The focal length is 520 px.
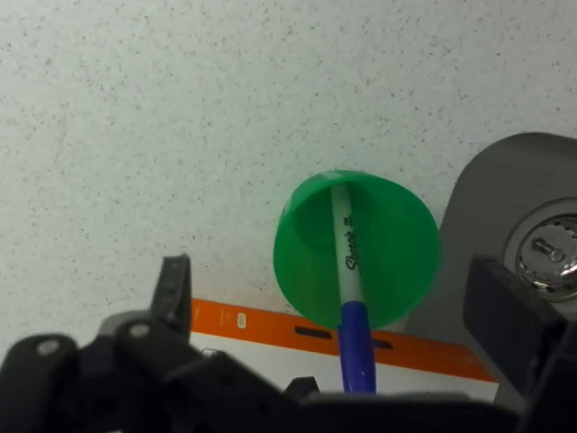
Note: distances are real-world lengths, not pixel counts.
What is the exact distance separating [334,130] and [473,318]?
6.87 inches

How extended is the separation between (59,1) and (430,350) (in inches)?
12.14

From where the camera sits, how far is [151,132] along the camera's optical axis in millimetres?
308

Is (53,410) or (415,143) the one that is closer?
(53,410)

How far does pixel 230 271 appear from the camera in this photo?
33.8 centimetres

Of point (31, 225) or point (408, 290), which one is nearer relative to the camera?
point (408, 290)

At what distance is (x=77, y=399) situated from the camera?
105mm

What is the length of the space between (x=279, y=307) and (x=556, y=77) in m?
0.212

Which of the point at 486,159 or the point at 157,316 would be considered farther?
the point at 486,159

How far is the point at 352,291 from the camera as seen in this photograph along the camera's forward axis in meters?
0.262

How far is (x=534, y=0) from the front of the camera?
30.5 cm

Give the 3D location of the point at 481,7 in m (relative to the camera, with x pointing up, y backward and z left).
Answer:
(0.116, -0.303, -0.105)

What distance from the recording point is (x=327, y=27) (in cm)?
30.0

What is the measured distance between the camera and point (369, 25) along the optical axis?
0.988 feet

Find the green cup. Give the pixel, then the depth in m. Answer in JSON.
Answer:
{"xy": [400, 238], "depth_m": 0.265}

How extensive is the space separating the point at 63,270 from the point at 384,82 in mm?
233

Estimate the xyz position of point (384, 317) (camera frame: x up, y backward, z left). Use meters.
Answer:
(-0.050, -0.265, -0.046)

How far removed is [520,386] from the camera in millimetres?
139
